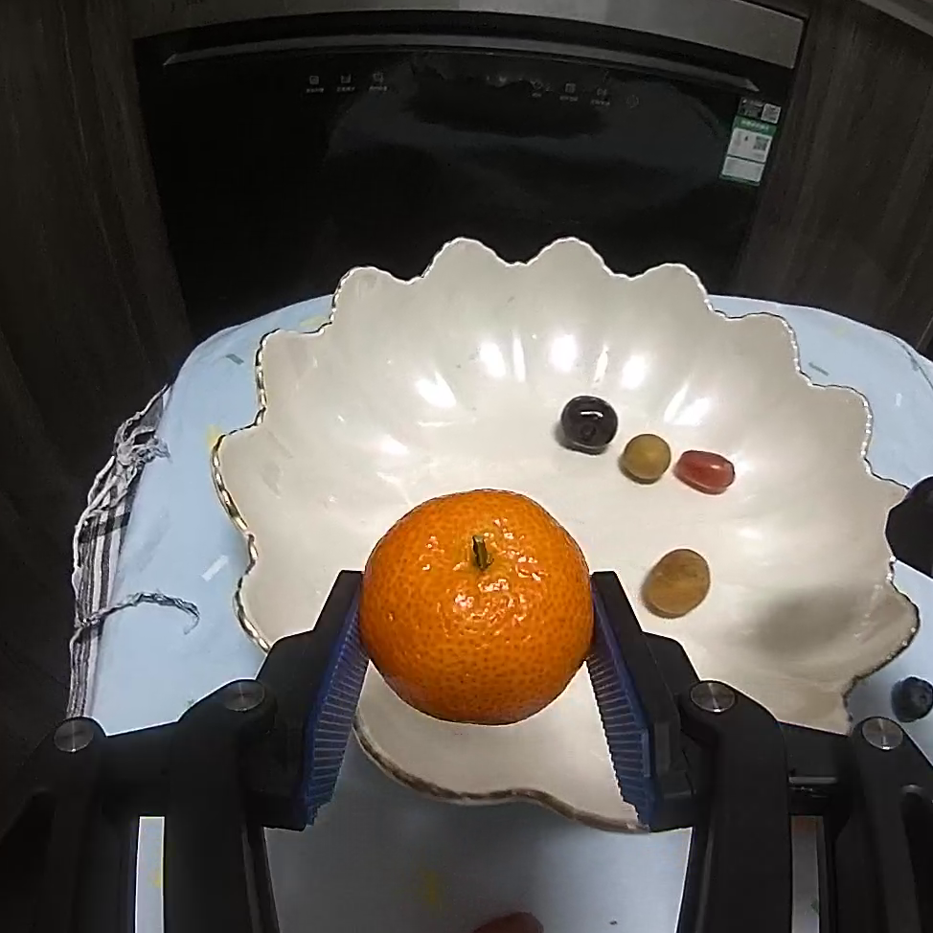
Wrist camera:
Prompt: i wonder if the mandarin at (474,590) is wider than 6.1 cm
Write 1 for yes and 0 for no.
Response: 0

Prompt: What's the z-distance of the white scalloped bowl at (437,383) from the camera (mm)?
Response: 293 mm

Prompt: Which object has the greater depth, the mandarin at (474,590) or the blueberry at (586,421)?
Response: the blueberry

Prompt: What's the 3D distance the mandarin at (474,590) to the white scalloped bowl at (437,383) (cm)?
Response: 20.7 cm

